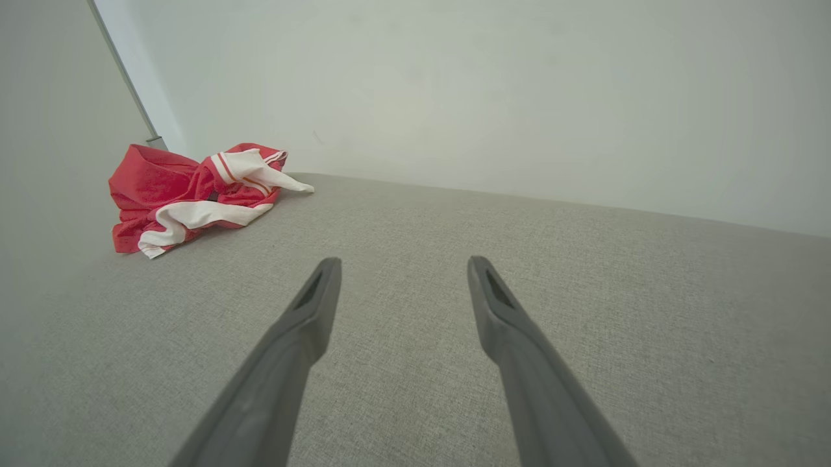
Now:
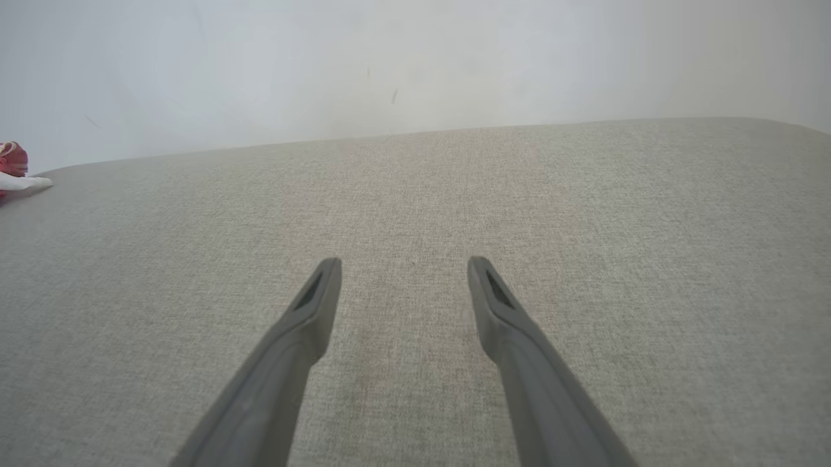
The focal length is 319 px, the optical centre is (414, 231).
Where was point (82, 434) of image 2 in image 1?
[455, 426]
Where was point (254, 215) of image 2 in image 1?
[527, 270]
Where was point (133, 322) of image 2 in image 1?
[463, 342]
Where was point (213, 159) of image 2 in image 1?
[450, 200]
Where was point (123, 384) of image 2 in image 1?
[478, 395]
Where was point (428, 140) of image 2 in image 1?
[663, 227]
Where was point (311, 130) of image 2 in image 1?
[502, 180]
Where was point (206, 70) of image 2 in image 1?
[428, 117]
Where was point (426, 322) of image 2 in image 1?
[743, 420]
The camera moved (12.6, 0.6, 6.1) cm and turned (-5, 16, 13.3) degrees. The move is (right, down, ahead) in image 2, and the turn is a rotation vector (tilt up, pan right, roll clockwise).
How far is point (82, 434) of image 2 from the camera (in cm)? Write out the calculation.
In image 1: (455, 426)
Lens distortion: too large to triangulate
Depth ≈ 11.6 cm
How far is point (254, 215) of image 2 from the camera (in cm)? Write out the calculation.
In image 1: (527, 270)
Lens distortion: small
With the camera's turn undone = (527, 270) rotated by (5, -16, -13.3) degrees = (436, 225)
Parallax in x = 436 − 254 = 182 px
Pixels from centre = 436 − 414 = 22 px
Depth = (focal length × move right − pixels from centre × move ahead) / parallax = (319 × 12.6 − 22 × 6.1) / 182 = (4019.4 − 134.2) / 182 = 3885.2 / 182 = 21.3 cm
